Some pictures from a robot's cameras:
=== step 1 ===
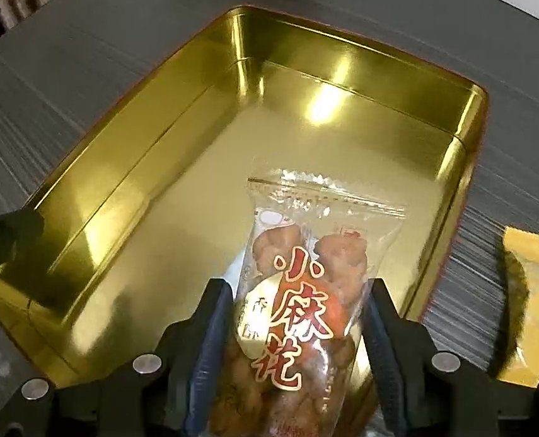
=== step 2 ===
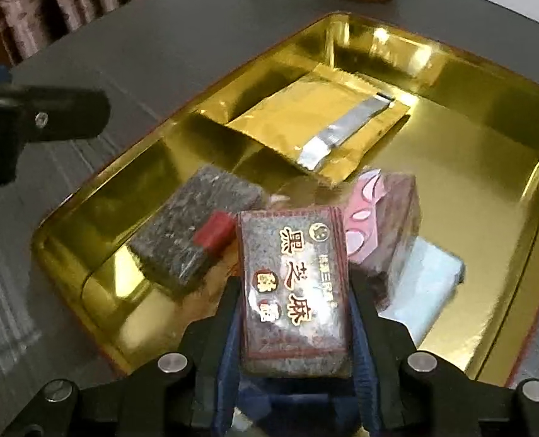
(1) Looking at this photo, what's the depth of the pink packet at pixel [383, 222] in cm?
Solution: 13
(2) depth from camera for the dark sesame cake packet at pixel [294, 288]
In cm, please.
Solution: 11
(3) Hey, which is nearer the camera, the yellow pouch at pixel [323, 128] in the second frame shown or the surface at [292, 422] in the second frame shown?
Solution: surface at [292, 422] in the second frame shown
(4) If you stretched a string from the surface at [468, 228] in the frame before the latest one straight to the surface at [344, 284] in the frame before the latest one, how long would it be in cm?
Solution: 13
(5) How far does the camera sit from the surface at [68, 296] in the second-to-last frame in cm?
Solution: 19
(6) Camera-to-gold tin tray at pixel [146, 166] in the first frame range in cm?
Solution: 23
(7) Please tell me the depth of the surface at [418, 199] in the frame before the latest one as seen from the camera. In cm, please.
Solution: 21
